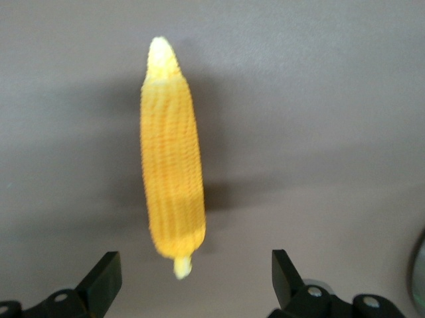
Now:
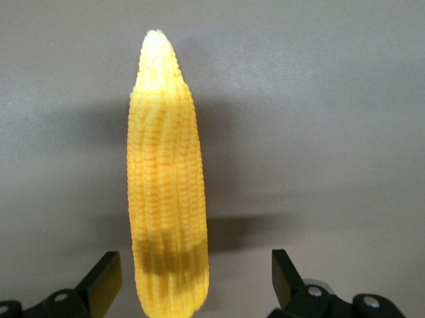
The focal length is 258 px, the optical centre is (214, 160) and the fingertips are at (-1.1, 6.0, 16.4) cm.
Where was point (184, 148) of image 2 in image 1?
[184, 128]
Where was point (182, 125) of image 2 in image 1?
[181, 110]
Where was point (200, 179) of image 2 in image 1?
[196, 150]
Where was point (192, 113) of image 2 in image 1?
[189, 101]
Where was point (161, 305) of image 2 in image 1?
[169, 244]
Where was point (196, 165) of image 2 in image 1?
[193, 140]
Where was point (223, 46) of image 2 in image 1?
[213, 42]
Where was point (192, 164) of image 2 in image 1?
[190, 139]
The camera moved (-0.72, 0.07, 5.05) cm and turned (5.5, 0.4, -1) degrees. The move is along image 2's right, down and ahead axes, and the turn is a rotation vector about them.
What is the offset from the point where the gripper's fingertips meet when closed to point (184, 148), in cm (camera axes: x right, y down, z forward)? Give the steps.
Match in image 1: (184, 128)
Lens distortion: small
With the camera's turn undone = (184, 128) rotated by (-5.5, -0.4, 1) degrees = (183, 152)
Parallax in y = 152 - 148 = 4 px, too small to triangulate
Depth by eye ≈ 14.7 cm
Right of the camera = (x - centre x) · depth / focal length = (184 - 214) · 14.7 / 258 = -1.7 cm
Down from the camera = (y - centre y) · depth / focal length = (148 - 160) · 14.7 / 258 = -0.7 cm
Offset = (right, down, depth) - fingertips = (-1.7, -0.7, 14.7) - (-1.1, 6.0, 16.4) = (-0.6, -6.7, -1.7) cm
Would the fingertips close on that exact spot? no
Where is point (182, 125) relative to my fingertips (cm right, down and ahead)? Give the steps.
Match in image 1: (181, 110)
Lens distortion: small
With the camera's turn undone = (181, 110) rotated by (-5.5, -0.4, 1) degrees = (180, 135)
Parallax in y = 135 - 125 = 10 px
Pixels from centre = 135 - 160 = -25 px
Depth = (focal length · move down - pixels from centre · move ahead) / parallax = (258 · 0.07 - (-25) · 5.05) / 10 = (18.06 - (-126.25)) / 10 = 144.31 / 10 = 14.4 cm
Right of the camera = (x - centre x) · depth / focal length = (182 - 214) · 14.4 / 258 = -1.8 cm
Down from the camera = (y - centre y) · depth / focal length = (125 - 160) · 14.4 / 258 = -2.0 cm
Offset = (right, down, depth) - fingertips = (-1.8, -2.0, 14.4) - (-1.1, 6.0, 16.4) = (-0.7, -8.0, -2.0) cm
Would the fingertips close on that exact spot? no
